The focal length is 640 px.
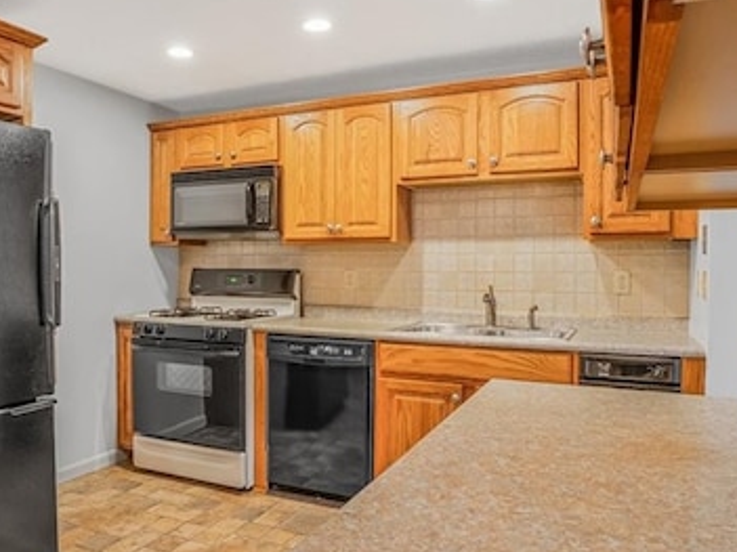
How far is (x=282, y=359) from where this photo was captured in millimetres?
3193

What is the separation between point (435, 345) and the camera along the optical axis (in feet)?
9.64

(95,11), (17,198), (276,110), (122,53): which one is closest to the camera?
(17,198)

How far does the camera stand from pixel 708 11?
0.39 m

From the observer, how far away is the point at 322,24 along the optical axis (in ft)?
8.96

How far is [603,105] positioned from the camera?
2.87 m

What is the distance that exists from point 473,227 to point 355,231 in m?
0.63

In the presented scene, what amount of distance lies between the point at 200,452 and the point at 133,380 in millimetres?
579

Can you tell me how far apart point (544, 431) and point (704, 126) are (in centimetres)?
67

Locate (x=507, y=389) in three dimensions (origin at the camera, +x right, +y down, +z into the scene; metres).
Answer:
(0.34, 0.28, 1.64)

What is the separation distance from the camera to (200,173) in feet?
12.1

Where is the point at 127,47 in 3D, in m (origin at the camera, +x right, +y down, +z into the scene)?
(-1.14, -1.08, 2.90)

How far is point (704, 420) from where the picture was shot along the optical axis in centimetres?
133

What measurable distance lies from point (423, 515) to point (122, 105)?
3515 millimetres

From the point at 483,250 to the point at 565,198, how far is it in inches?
18.8

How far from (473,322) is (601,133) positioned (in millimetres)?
1133

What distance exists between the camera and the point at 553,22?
2825mm

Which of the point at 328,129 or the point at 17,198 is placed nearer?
the point at 17,198

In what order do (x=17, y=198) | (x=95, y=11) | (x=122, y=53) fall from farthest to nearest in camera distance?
(x=122, y=53) > (x=95, y=11) > (x=17, y=198)

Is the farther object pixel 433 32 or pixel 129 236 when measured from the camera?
pixel 129 236

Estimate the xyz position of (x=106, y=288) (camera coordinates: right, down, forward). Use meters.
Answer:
(-1.53, 0.07, 3.56)

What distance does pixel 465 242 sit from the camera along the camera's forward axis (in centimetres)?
354

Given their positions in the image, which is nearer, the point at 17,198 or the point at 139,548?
the point at 17,198
